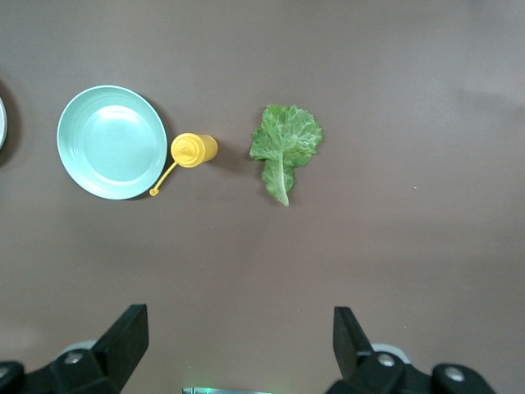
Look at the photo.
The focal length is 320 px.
**Question:** To crop the yellow bottle near 192,149 out of this picture while leaving the green lettuce leaf in, which edge, left or right, should the crop come from?
**Answer:** left

**Question:** Which side of the frame, left or right, holds the mint-green plate near 111,141?
**Answer:** left

**Question:** From the camera's view, which side of the green lettuce leaf should I push, right or left, to slide it toward the yellow bottle near 192,149?
**Answer:** right

